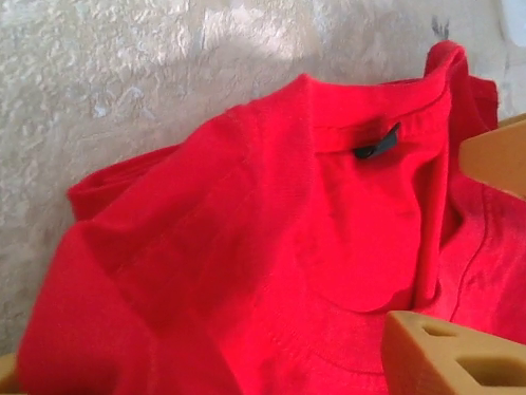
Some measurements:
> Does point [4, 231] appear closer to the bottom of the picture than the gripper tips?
No.
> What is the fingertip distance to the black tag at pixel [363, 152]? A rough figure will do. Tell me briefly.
Looks like 3 inches.
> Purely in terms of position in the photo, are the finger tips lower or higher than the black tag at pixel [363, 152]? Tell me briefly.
In the photo, the finger tips appear lower than the black tag at pixel [363, 152].
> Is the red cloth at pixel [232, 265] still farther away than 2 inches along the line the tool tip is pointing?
no
